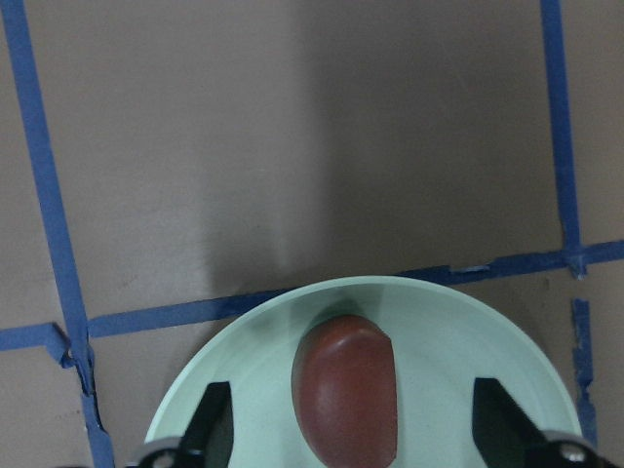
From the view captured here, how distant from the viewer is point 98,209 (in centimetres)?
20.2

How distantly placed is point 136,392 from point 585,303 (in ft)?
0.727

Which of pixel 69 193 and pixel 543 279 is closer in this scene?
pixel 69 193

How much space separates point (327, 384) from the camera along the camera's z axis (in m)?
0.175

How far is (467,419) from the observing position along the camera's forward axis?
220 mm

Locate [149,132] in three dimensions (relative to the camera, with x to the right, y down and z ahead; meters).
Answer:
(-0.073, -0.046, 0.201)

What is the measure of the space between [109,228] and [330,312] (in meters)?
0.106

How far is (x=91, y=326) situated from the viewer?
0.677ft

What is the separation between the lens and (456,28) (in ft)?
0.679

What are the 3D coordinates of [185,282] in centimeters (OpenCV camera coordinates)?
(-5.9, 2.1, 20.8)

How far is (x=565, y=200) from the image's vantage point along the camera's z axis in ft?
0.718

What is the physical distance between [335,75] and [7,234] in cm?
16.3

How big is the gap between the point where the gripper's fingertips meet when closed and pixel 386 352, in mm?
30

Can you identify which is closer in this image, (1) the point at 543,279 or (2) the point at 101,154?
(2) the point at 101,154

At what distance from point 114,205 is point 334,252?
102mm

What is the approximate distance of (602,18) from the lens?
212 millimetres

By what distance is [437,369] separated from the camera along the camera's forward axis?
0.216m

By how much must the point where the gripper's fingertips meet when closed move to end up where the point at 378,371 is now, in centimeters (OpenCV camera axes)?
(1.3, -0.4, 1.9)

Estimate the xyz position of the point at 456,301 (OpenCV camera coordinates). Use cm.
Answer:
(6.1, 2.8, 19.4)

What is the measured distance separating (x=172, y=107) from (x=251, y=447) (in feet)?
0.522

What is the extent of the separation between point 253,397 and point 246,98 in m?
0.136

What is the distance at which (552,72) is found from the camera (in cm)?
21.2

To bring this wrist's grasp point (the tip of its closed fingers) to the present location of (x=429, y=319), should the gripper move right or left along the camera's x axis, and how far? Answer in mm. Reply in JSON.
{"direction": "right", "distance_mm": 40}

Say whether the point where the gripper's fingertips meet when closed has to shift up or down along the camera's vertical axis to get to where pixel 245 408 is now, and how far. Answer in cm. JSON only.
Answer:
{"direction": "down", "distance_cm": 2.2}
